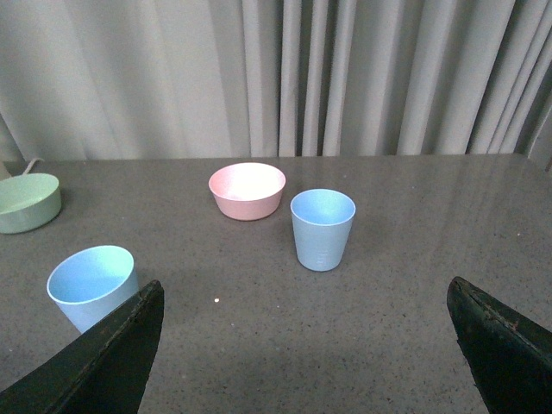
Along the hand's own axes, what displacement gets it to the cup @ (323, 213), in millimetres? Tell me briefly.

Move 52 mm right, 157 mm down and 310 mm forward.

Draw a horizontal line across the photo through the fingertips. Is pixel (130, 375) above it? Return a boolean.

False.

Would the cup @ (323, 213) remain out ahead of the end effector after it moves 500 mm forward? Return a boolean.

False

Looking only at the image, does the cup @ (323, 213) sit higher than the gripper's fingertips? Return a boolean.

True.

